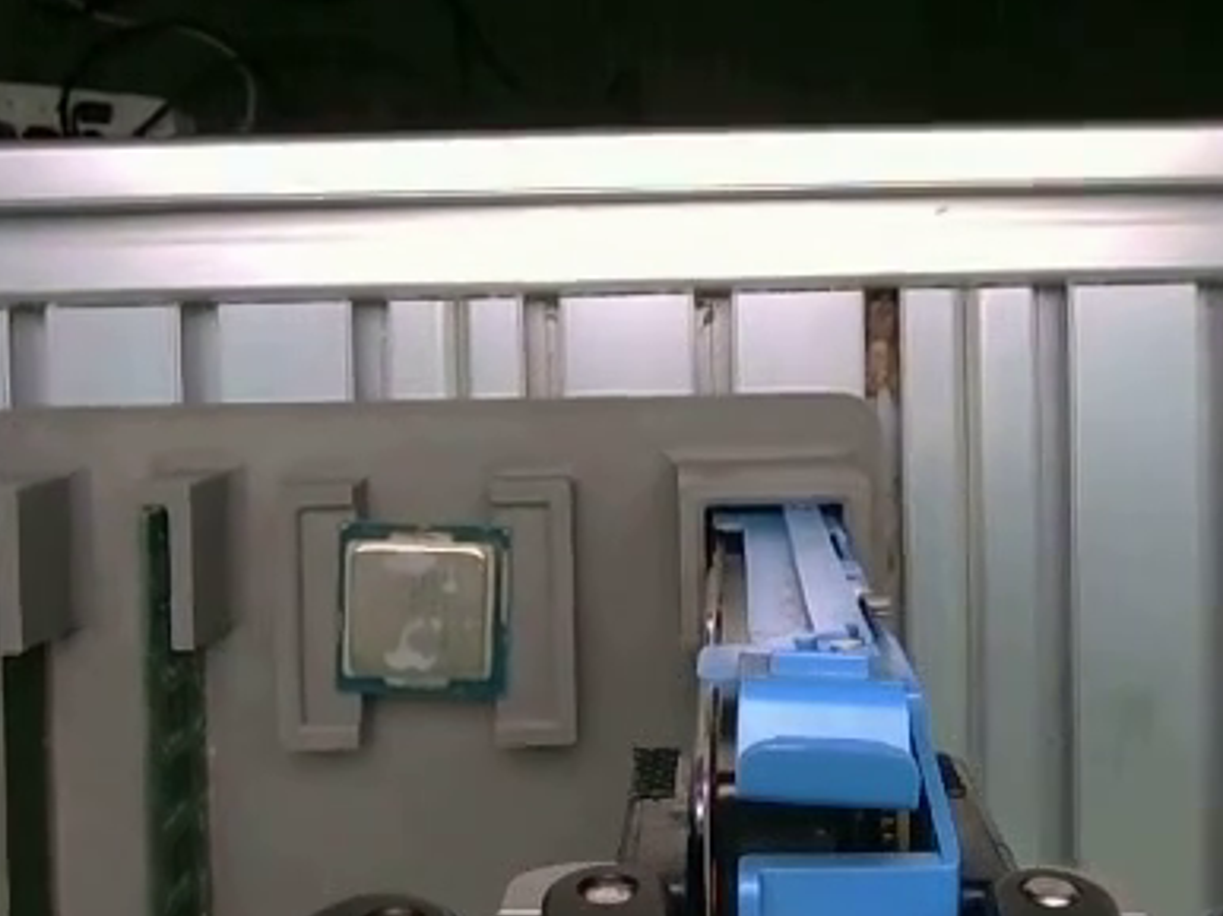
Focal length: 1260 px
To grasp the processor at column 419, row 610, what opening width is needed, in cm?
Approx. 3.6 cm.
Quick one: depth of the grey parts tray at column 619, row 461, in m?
Approx. 0.286 m.
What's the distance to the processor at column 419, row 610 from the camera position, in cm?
Approx. 27.2 cm.
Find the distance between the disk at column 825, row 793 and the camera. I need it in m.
Approx. 0.126 m.
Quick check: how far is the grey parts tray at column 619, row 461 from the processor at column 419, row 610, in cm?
Approx. 5.4 cm.
